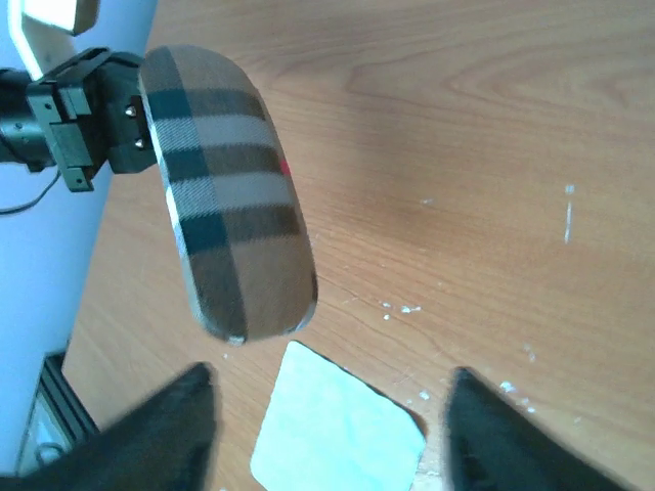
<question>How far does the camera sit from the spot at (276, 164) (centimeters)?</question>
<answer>20.5 cm</answer>
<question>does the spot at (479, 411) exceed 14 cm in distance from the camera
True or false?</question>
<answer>false</answer>
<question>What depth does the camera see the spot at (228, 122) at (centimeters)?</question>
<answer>19.3 cm</answer>
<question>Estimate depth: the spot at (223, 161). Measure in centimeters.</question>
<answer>18.4 cm</answer>
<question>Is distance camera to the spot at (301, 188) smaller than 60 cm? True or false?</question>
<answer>true</answer>
